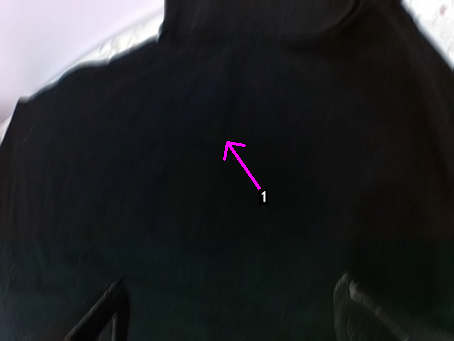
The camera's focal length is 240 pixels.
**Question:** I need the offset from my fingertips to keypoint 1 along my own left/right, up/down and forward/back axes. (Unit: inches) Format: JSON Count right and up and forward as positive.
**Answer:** {"right_in": -0.1, "up_in": 1.5, "forward_in": 3.3}

